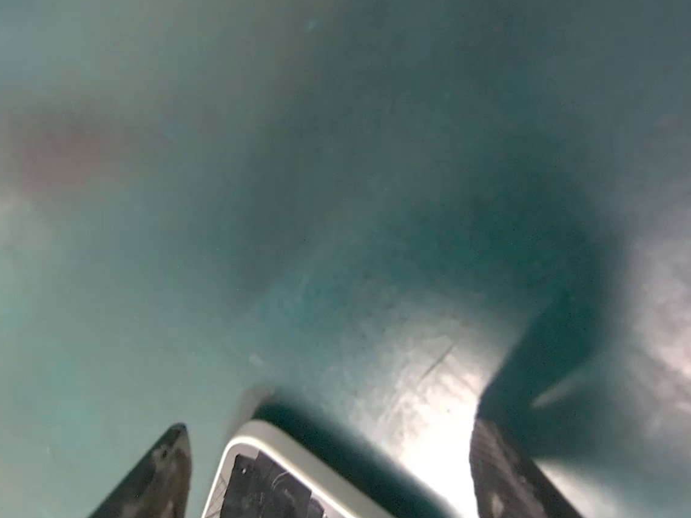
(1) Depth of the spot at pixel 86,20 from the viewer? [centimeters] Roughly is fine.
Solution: The z-distance from the camera to the spot at pixel 86,20 is 10 cm.
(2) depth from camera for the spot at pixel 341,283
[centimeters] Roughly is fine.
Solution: The camera is separated from the spot at pixel 341,283 by 10 cm.
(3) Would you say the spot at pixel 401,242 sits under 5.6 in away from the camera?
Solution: Yes.
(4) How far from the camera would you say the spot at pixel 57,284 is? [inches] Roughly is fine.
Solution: The spot at pixel 57,284 is at a depth of 6 in.
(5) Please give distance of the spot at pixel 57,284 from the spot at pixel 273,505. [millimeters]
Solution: The distance separating the spot at pixel 57,284 and the spot at pixel 273,505 is roughly 105 mm.
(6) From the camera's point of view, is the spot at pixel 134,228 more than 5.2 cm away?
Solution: Yes.
